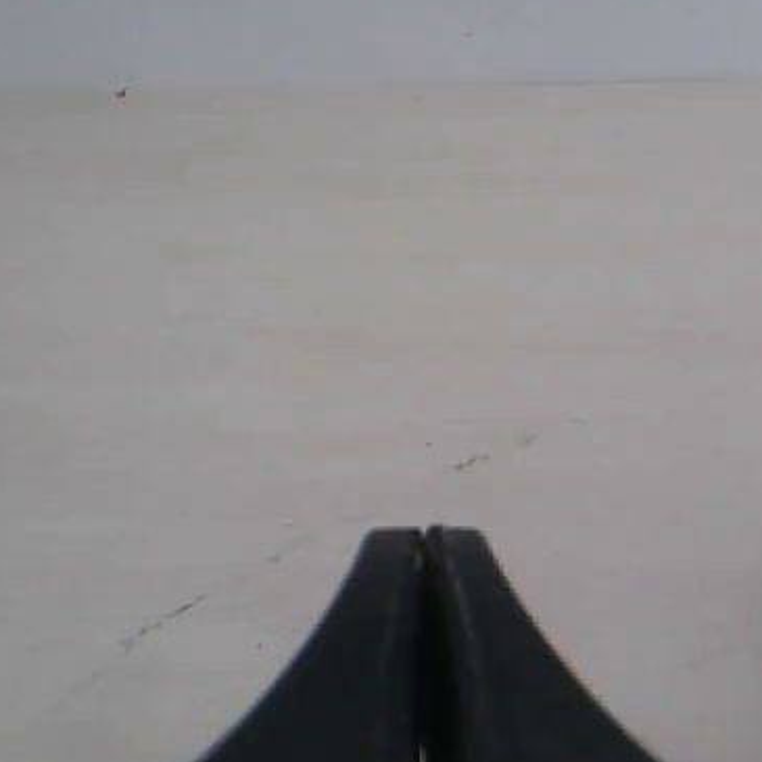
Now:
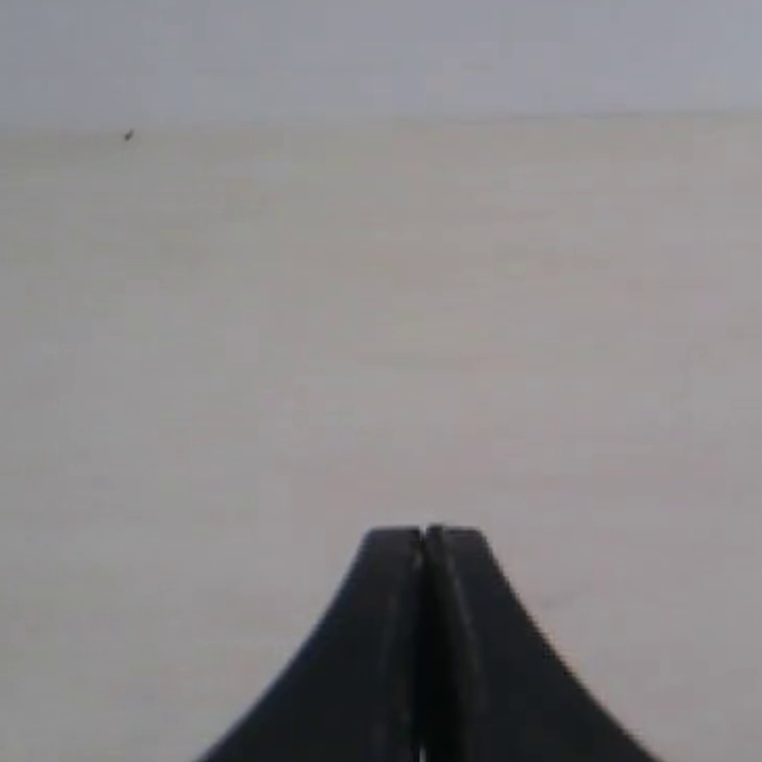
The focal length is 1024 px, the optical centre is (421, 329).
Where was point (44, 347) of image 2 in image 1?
[29, 243]
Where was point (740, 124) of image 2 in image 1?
[723, 81]
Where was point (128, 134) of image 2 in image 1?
[120, 93]
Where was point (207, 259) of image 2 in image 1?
[197, 179]
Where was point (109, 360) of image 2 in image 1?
[93, 253]
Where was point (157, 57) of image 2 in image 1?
[158, 9]
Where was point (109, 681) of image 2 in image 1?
[74, 503]
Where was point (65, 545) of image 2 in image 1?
[37, 395]
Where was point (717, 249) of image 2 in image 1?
[703, 170]
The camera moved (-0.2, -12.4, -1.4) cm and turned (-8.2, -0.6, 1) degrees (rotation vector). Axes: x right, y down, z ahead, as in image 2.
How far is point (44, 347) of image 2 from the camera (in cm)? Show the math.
Same point in image 1: (29, 243)
Lens distortion: small
Without the rotation = (29, 243) rotated by (8.2, 0.6, -1) degrees = (30, 100)
Parallax in y = 100 − 347 = -247 px
Pixels from centre = 100 − 329 = -229 px
Depth = (focal length × move down − pixels from centre × move ahead) ÷ parallax = (1024 × (-12.4) − (-229) × (-1.4)) ÷ (-247) = (-12697.6 − 320.6) ÷ (-247) = -13018.2 ÷ (-247) = 52.7 cm
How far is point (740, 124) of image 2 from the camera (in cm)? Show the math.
Same point in image 1: (723, 81)
Lens distortion: small
Without the rotation = (723, 81) rotated by (8.2, 0.6, -1) degrees = (743, -88)
Parallax in y = -88 − 124 = -212 px
Pixels from centre = -88 − 329 = -417 px
Depth = (focal length × move down − pixels from centre × move ahead) ÷ parallax = (1024 × (-12.4) − (-417) × (-1.4)) ÷ (-212) = (-12697.6 − 583.8) ÷ (-212) = -13281.4 ÷ (-212) = 62.6 cm
